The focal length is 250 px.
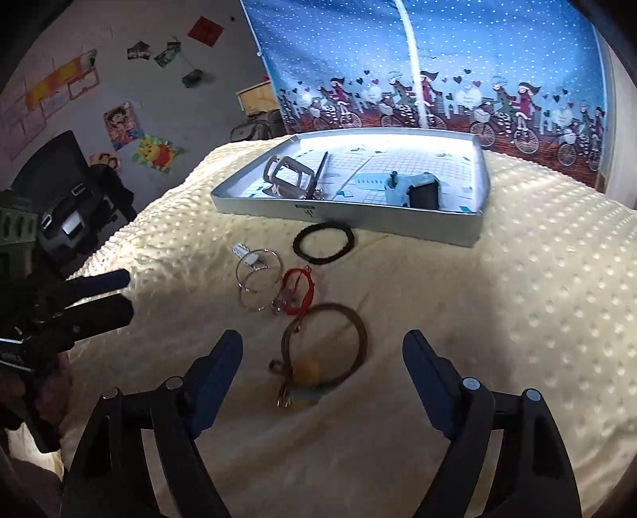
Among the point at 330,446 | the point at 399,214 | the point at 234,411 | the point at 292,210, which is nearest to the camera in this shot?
the point at 330,446

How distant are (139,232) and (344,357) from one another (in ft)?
1.174

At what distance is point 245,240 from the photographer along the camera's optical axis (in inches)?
10.21

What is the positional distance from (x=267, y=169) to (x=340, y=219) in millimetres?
121

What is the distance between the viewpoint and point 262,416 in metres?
0.122

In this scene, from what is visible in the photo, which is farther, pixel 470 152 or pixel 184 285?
pixel 470 152

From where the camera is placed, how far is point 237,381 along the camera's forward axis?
0.142 m

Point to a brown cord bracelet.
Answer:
(325, 349)

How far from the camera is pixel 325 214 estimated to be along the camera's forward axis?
237mm

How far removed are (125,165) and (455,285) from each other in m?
2.262

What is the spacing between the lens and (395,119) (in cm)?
80.3

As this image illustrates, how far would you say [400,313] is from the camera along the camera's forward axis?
0.156 metres

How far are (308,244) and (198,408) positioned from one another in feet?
0.611

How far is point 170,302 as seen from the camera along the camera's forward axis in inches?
8.32

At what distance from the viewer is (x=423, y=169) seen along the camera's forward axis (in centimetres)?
28.7

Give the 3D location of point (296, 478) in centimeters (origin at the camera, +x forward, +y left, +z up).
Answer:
(9.0, 1.2, -10.6)

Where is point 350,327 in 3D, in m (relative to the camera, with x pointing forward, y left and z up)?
(0.157, -0.020, -0.039)

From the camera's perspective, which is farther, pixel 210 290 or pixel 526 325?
pixel 210 290
